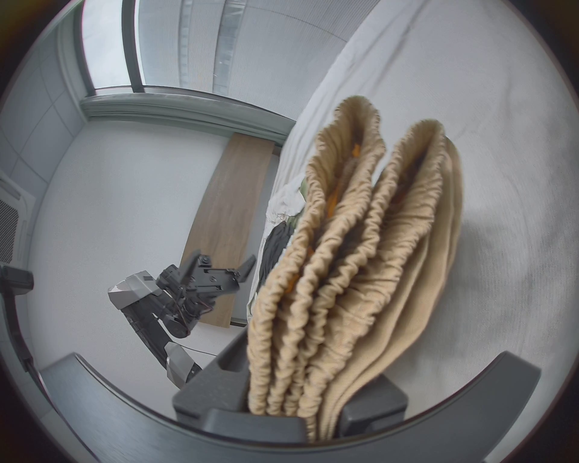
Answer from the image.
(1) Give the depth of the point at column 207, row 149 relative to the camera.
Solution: Roughly 117.5 cm.
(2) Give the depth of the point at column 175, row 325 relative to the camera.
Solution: Roughly 26.4 cm.
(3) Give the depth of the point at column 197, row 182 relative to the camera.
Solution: Roughly 108.3 cm.
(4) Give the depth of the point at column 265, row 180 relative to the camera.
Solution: Roughly 118.4 cm.
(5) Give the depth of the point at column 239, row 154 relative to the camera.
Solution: Roughly 117.0 cm.
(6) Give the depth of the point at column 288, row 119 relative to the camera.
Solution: Roughly 108.3 cm.
